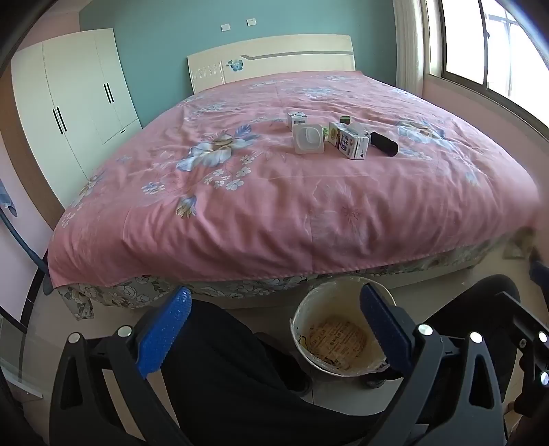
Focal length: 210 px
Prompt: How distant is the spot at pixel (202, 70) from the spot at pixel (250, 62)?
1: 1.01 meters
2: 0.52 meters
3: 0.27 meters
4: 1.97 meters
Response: 2

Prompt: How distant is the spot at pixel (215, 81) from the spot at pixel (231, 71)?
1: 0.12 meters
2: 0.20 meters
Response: 2

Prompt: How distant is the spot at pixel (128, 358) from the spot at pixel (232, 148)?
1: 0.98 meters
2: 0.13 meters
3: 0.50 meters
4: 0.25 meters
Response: 3

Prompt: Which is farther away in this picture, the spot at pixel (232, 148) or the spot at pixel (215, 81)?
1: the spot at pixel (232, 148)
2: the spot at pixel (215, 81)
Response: 2

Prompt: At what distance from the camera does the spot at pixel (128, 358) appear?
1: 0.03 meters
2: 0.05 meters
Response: 2

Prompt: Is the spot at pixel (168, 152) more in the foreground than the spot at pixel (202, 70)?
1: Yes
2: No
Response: 1

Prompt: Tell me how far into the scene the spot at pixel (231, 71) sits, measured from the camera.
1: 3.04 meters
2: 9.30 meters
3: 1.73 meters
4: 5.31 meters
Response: 3

